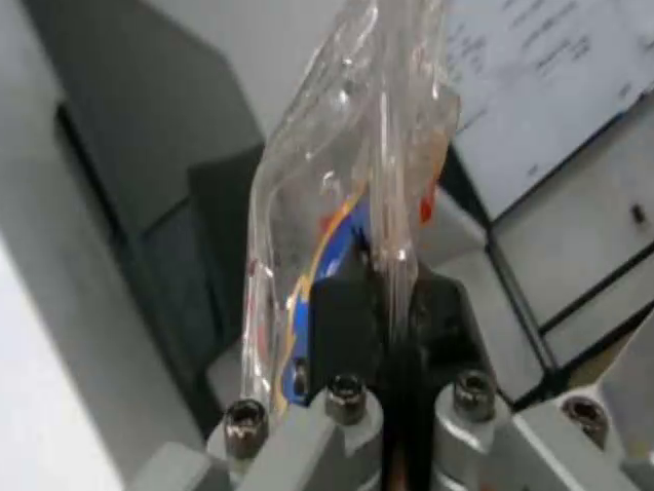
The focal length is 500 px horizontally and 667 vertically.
Measured from the camera, point (156, 421) is 88.0 cm away.
Of point (487, 389) and point (182, 174), the one farther from the camera is point (182, 174).
In the real scene, point (361, 217) and point (541, 70) are separated by 276.7 cm, point to point.
Between point (195, 184) and point (541, 70), the nearer to the camera turns out to be point (195, 184).
The segment joining point (370, 433) and point (156, 421) has a length of 87.5 cm.
